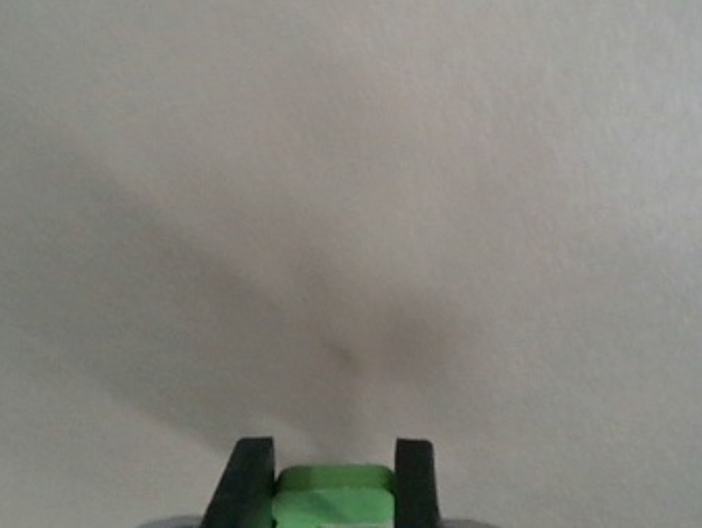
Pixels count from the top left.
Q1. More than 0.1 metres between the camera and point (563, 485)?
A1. yes

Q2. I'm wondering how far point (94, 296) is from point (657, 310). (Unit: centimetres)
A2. 12.2 centimetres

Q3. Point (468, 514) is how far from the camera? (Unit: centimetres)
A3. 18.8 centimetres

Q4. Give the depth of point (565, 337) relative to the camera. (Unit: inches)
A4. 6.8 inches

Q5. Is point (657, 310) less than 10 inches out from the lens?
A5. yes

